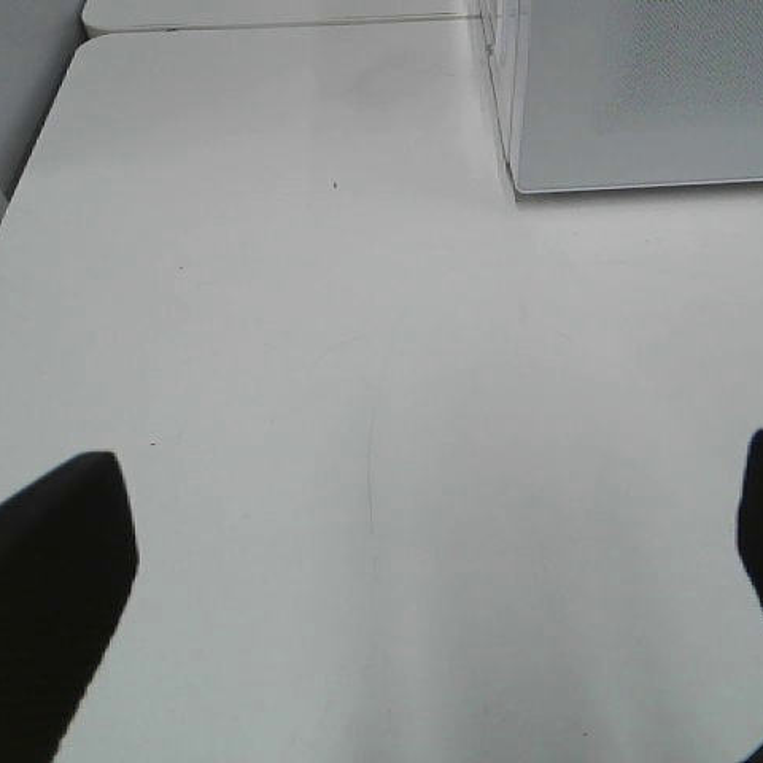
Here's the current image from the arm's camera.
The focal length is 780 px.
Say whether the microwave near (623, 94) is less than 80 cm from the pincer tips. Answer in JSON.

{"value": true}

